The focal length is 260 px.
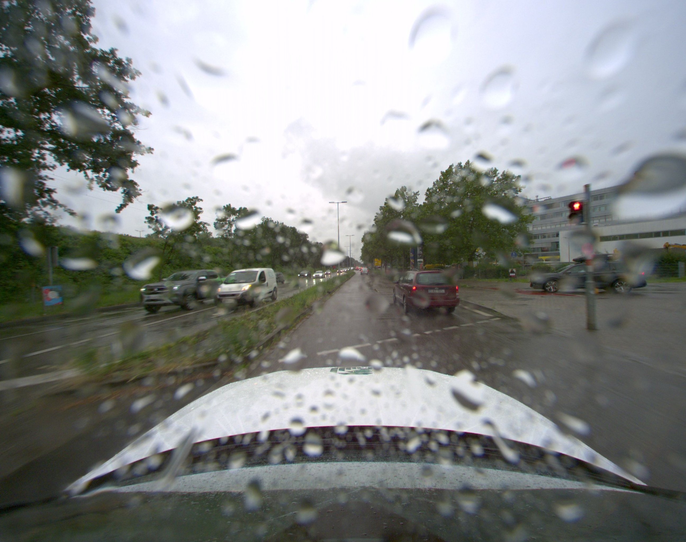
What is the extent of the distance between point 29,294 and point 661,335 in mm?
27347

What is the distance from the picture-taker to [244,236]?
33.7 meters

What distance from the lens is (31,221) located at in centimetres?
1309

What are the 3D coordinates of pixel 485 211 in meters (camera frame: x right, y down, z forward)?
(17.77, -7.37, 33.18)

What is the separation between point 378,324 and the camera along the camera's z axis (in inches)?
276

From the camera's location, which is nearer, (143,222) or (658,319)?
(658,319)

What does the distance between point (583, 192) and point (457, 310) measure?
14.0 feet

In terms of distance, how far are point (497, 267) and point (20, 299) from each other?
38.9 meters

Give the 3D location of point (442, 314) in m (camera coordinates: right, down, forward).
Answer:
(2.82, 1.32, 7.61)

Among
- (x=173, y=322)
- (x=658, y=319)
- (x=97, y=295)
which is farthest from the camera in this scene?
(x=97, y=295)

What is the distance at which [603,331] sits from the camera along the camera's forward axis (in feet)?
19.1

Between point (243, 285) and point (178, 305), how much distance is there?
2.89m

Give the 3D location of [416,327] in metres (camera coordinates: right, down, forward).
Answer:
(2.05, 1.70, 7.62)

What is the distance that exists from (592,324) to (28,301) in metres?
26.2

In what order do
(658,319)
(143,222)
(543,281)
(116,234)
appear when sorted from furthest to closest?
(116,234) → (143,222) → (543,281) → (658,319)

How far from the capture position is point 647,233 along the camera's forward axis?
202ft

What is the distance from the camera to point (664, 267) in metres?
20.7

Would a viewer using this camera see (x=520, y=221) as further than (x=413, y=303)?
Yes

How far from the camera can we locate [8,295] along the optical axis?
1486 cm

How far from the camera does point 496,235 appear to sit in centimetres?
3291

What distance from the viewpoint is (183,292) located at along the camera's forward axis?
435 inches

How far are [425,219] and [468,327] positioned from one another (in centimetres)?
3118
